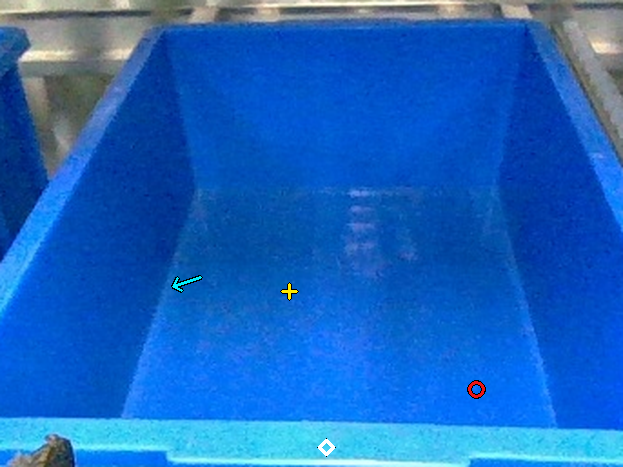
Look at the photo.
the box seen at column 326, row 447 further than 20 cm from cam Yes
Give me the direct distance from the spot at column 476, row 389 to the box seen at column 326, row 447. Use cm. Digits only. 28.3
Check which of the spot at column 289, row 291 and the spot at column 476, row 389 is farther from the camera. spot at column 289, row 291
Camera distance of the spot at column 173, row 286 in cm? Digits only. 65.4
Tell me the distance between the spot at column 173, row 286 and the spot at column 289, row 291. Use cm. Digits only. 10.6
